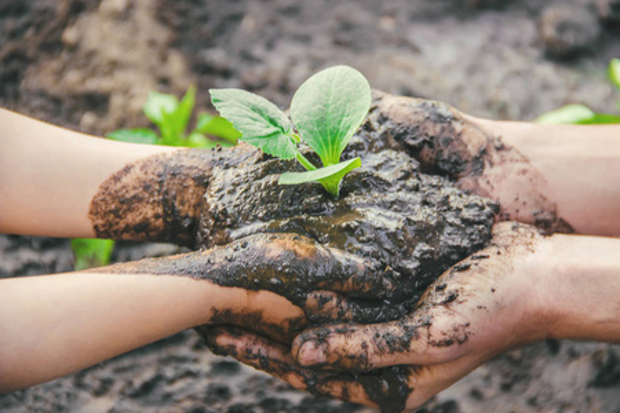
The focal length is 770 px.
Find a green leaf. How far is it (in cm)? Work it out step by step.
Position in the image: (331, 110)
Opposite edges: (316, 152), (346, 66)
Apparent size = sqrt((346 - 316)**2 + (152 - 66)**2) = 91 px
Actual size ~ 3.6 cm
Distance from the camera = focal length * actual size / apparent size = 770 * 3.6 / 91 = 30.5 cm
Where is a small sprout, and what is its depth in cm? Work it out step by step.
Position in the image: (310, 119)
Opposite edges: (221, 114), (360, 124)
Apparent size = sqrt((360 - 221)**2 + (124 - 114)**2) = 139 px
Actual size ~ 5.6 cm
Distance from the camera = focal length * actual size / apparent size = 770 * 5.6 / 139 = 31.0 cm
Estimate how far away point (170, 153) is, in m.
0.348
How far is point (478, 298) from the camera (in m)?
0.294
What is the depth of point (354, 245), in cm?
29.9
